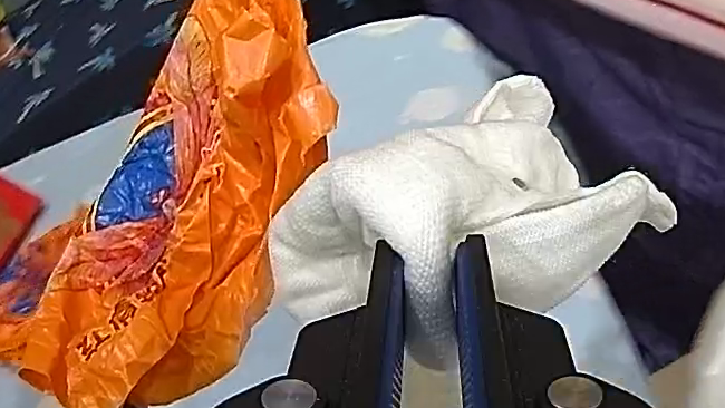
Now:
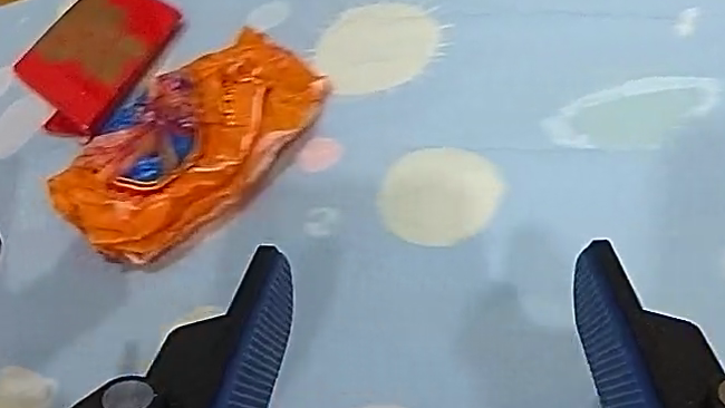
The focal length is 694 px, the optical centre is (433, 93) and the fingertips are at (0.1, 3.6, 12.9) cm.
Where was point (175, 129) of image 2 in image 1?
[38, 279]
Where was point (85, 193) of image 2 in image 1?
out of view
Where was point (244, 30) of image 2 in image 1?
[80, 206]
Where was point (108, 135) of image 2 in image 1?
out of view
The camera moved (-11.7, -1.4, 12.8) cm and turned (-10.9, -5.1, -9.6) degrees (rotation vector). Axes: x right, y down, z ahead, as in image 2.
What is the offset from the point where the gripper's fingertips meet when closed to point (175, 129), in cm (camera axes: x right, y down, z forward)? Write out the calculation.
Same point in image 1: (38, 279)
Lens distortion: too large to triangulate
Depth ≈ 29.9 cm
Right of the camera ≈ -11.7 cm
Down from the camera ≈ 1.7 cm
Offset = (right, down, depth) − fingertips = (-11.7, 1.7, 29.9) − (0.1, 3.6, 12.9) = (-11.8, -1.9, 17.0) cm
If I closed now, would that point be between the fingertips? no
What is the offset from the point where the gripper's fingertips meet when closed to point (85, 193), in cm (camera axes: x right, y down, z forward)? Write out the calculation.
Same point in image 1: out of view, so can't triangulate
Depth ≈ 27.7 cm
Right of the camera ≈ -15.4 cm
Down from the camera ≈ 4.4 cm
Offset = (right, down, depth) − fingertips = (-15.4, 4.4, 27.7) − (0.1, 3.6, 12.9) = (-15.5, 0.8, 14.8) cm
If I closed now, would that point be between the fingertips? no
